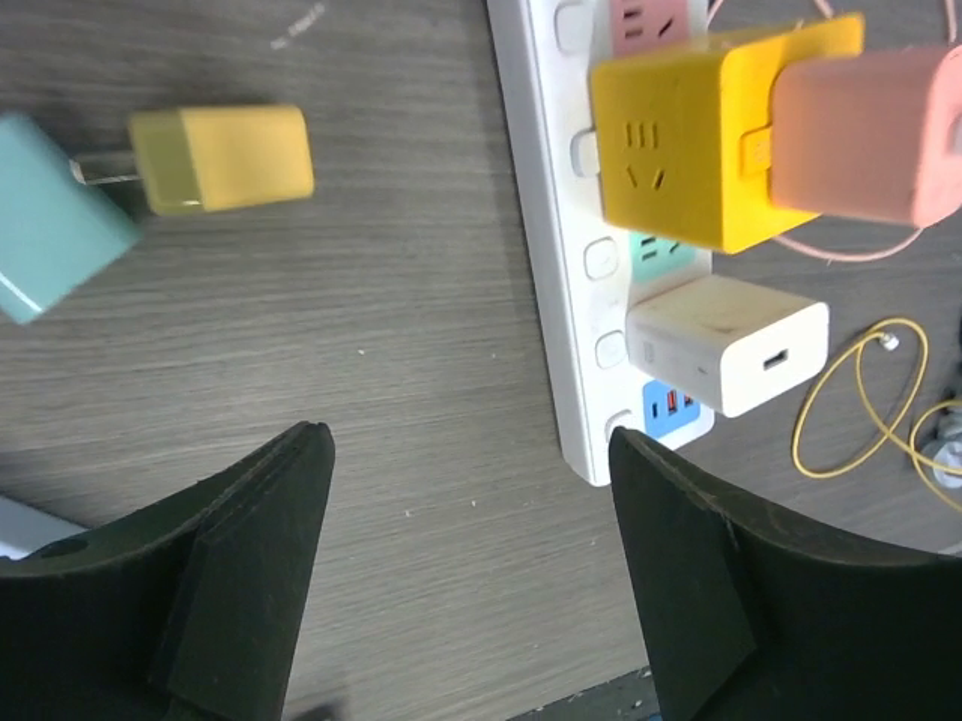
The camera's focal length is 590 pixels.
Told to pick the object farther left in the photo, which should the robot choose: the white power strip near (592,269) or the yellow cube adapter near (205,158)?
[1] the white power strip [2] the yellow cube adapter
[2]
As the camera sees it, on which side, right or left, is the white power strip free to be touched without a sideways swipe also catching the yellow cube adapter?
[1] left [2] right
[2]
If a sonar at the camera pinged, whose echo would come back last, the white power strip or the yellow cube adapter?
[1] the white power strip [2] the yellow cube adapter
[1]
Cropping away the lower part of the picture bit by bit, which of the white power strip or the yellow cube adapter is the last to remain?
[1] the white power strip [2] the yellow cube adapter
[2]
